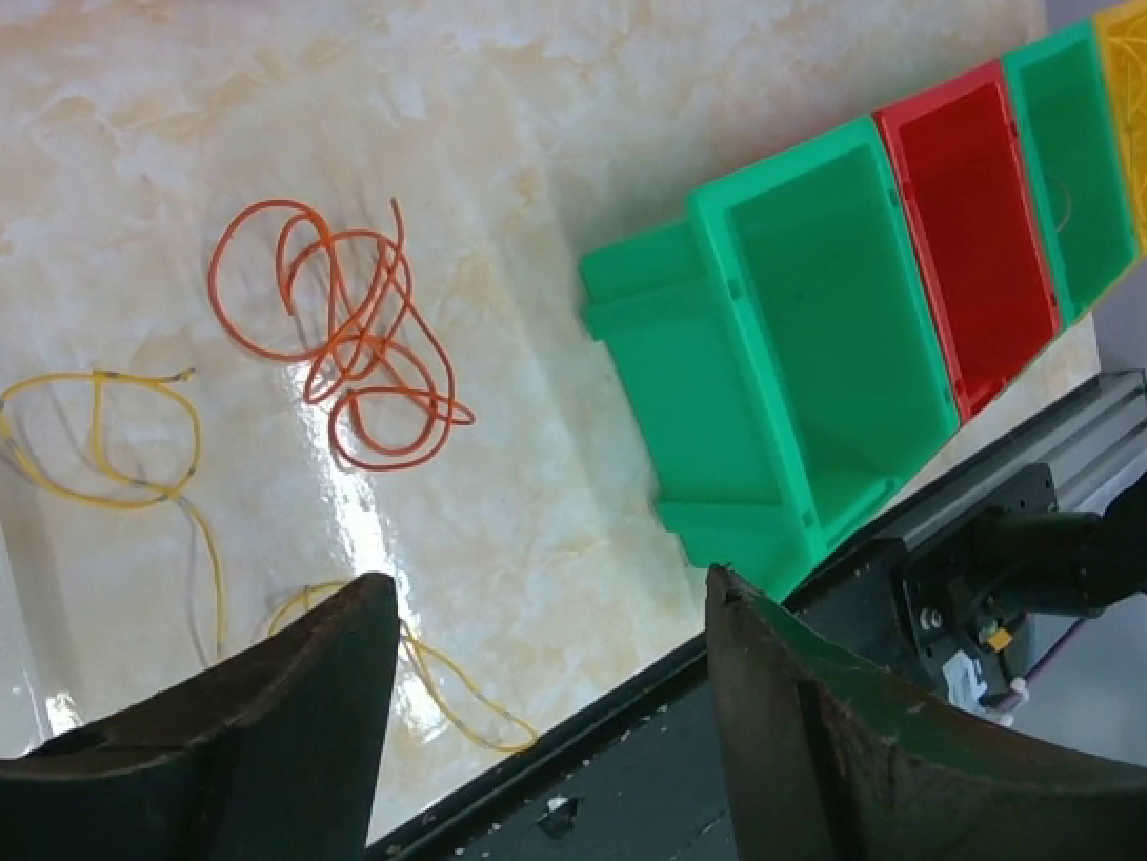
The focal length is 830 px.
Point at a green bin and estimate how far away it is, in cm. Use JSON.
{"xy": [746, 337], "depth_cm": 28.2}
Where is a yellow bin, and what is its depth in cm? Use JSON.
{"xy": [1133, 30], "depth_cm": 48.6}
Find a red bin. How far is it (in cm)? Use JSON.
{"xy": [950, 137], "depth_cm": 41.4}
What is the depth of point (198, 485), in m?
0.252
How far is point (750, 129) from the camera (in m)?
0.405
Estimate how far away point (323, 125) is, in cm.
27.6
